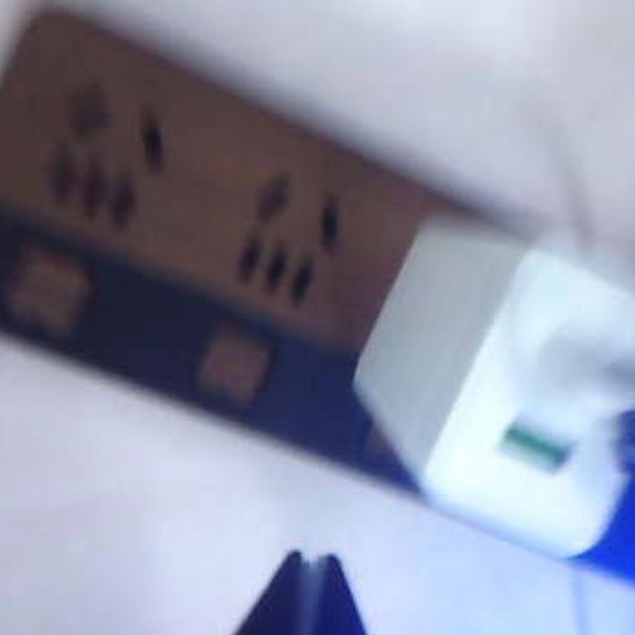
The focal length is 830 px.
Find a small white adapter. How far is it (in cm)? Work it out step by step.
Pixel: (509, 350)
Opposite edges: (455, 513), (577, 257)
Apparent span = √((577 − 455)² + (513 − 257)²) = 284 px
Actual span ≈ 4.4 cm
Distance from the camera = focal length × actual span ÷ apparent span = 830 × 4.4 ÷ 284 = 12.9 cm
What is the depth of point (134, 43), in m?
0.174
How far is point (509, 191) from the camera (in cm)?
23.0
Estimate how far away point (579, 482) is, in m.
0.132
